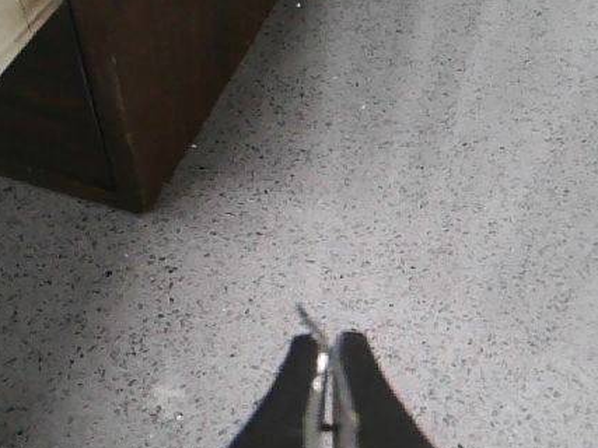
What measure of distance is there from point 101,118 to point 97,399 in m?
0.110

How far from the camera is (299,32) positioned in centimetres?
41.3

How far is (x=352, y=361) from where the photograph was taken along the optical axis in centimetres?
10.3

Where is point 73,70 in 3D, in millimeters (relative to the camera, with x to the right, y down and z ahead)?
(-84, -57, 259)

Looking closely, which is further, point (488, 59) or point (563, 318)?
point (488, 59)

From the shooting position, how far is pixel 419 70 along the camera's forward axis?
39.7 cm

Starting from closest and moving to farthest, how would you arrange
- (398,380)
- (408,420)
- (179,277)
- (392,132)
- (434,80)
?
(408,420) → (398,380) → (179,277) → (392,132) → (434,80)

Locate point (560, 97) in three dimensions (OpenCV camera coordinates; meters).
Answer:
(0.152, -0.073, 0.389)

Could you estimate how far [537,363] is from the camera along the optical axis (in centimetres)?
28.7

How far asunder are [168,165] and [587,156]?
0.717ft

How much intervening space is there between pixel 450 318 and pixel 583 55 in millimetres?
214

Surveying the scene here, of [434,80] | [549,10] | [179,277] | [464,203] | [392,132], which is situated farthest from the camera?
[549,10]

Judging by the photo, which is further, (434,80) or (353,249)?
(434,80)

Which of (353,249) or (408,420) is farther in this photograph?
(353,249)

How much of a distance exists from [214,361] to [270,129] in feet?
0.438

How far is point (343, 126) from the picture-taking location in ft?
1.203

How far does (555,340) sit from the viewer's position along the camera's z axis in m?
0.293

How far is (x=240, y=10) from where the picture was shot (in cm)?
36.4

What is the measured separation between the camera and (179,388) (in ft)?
0.908

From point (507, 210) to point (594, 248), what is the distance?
0.044m

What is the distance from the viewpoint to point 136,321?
293mm

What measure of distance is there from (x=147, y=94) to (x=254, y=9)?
0.418 ft

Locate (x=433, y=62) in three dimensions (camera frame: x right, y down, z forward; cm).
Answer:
(8.0, -9.7, 40.3)
